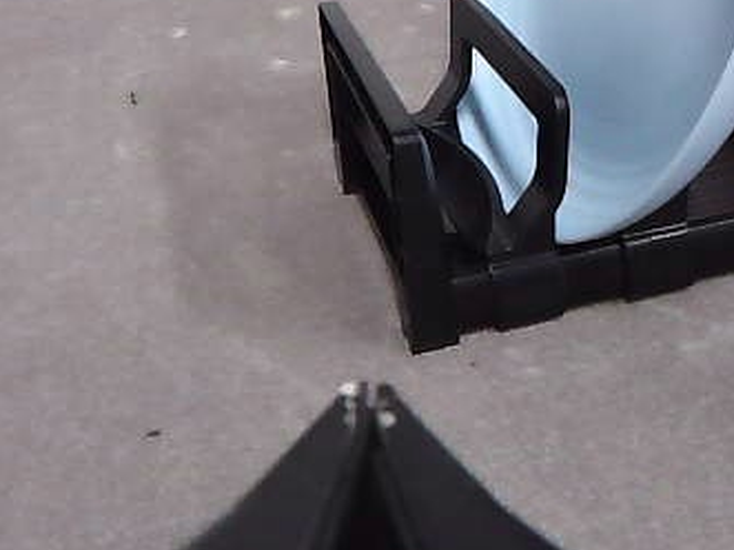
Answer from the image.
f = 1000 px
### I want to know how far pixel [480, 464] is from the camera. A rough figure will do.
The camera is separated from pixel [480, 464] by 29 centimeters.

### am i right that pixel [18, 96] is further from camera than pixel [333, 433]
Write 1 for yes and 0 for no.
1

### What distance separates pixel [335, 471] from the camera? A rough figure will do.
From the viewpoint of this photo, pixel [335, 471] is 11 centimeters away.

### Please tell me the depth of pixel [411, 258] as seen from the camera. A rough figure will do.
From where the picture was taken, pixel [411, 258] is about 32 centimeters away.

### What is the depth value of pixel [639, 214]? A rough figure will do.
Pixel [639, 214] sits 29 centimeters from the camera.

